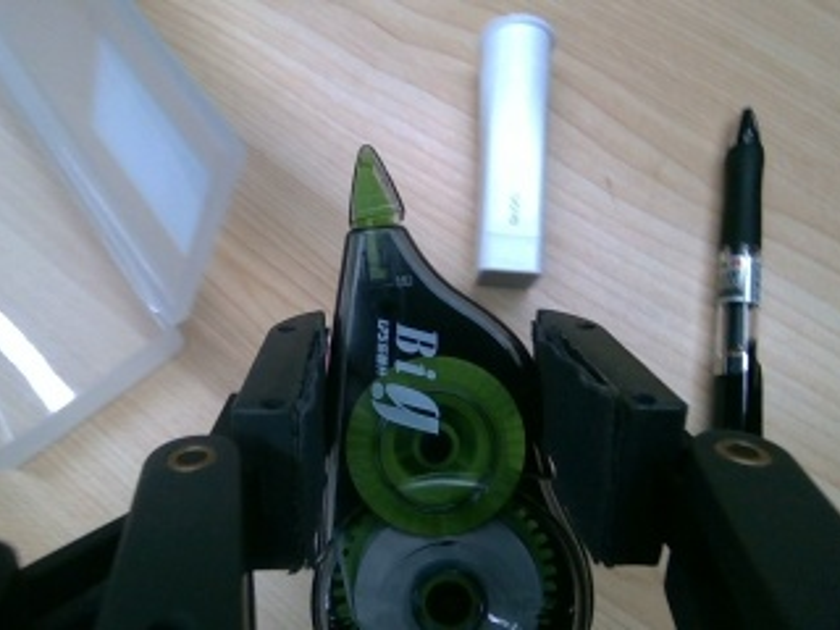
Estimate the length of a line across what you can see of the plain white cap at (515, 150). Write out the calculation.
Real size ≈ 2.0 cm
Edge pixels: (480, 149), (543, 152)
Size in pixels = √((543 - 480)² + (152 - 149)²) = 63 px
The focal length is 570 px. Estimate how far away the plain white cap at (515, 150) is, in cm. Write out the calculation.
Depth = focal length × real size / size in pixels = 570 × 2.0 / 63 = 18.1 cm
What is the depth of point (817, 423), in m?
0.180
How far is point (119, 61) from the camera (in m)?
0.221
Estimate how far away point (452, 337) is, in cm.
9.1
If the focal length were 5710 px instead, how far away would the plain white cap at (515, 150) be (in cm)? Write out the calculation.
Depth = focal length × real size / size in pixels = 5710 × 2.0 / 63 = 181.3 cm
